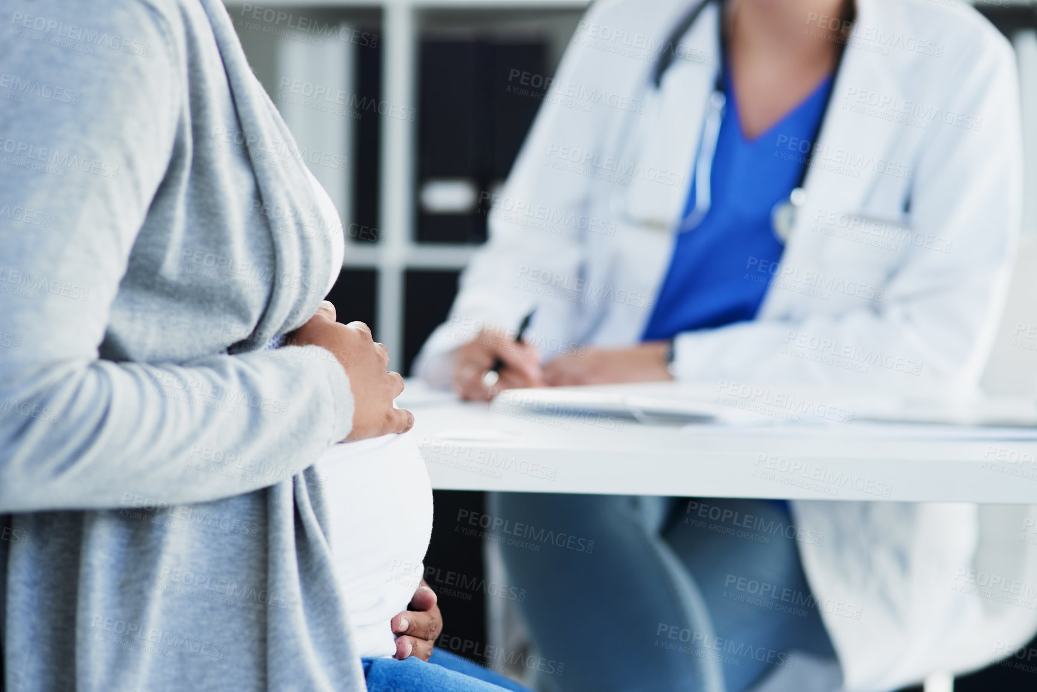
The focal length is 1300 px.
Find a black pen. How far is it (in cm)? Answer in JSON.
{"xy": [498, 361], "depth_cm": 132.0}
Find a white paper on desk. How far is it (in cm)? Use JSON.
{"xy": [631, 405], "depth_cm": 106.3}
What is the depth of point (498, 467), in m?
0.97
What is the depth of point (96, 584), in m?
0.78
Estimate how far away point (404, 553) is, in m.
0.87
